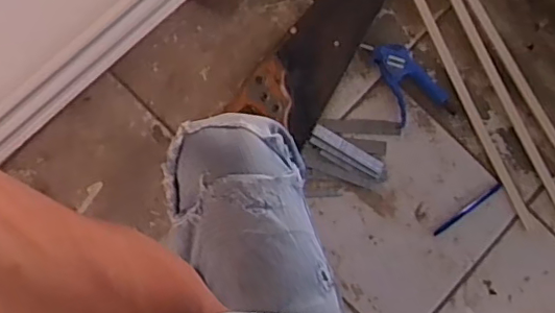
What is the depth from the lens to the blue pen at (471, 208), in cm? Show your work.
Edges: (433, 234), (501, 184)
Actual size across the line of sight ≈ 13.0 cm
Size in the image = √((501 − 433)² + (234 − 184)²) = 84 px
Focal length ≈ 580 px
Distance from the camera = focal length × actual size ÷ size in the image = 580 × 13.0 ÷ 84 = 89.8 cm
